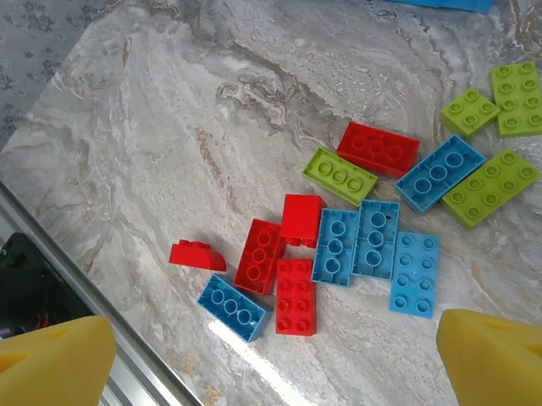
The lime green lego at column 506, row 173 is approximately 3.1 cm in width.
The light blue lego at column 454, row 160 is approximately 3.1 cm in width.
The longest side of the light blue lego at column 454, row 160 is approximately 6.7 cm.
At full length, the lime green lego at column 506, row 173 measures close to 6.6 cm.
